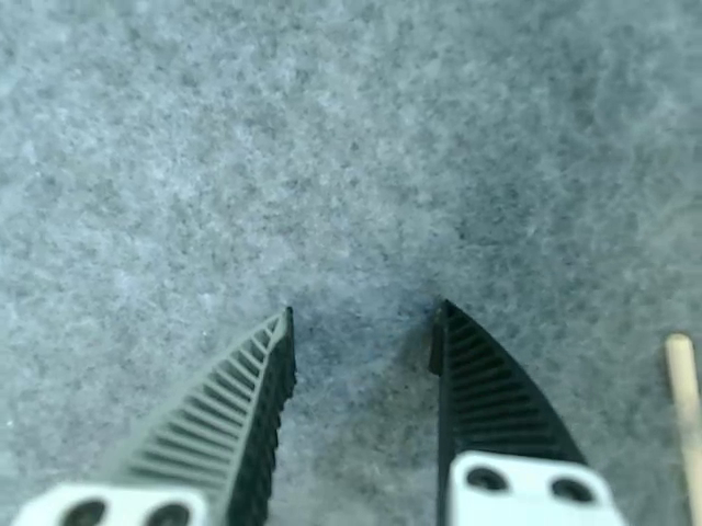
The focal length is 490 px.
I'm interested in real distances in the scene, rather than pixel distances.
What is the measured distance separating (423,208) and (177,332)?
64 mm

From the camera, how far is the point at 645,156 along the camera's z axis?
0.106 metres

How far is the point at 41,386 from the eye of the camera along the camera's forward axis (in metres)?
0.118

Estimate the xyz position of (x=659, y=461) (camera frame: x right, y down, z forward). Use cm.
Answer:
(8.3, 5.3, 13.4)

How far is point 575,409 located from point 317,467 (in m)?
0.067

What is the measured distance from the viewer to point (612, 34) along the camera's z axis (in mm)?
98

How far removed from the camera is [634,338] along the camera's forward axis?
12.1 cm

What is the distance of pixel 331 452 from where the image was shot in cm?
12.5

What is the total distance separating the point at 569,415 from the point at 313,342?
0.069m

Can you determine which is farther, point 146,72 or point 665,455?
point 665,455

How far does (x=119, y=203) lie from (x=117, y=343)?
33 millimetres

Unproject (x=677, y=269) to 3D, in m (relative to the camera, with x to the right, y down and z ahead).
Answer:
(0.076, 0.001, 0.116)

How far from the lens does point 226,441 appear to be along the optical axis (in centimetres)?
8.3

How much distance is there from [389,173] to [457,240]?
21 mm

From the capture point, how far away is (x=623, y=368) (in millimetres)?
124

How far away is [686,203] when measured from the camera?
11.1cm

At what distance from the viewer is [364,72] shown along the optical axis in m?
0.099

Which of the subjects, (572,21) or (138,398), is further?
(138,398)

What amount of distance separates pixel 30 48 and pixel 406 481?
130mm

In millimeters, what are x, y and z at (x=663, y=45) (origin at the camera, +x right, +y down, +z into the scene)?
(62, -44, 99)
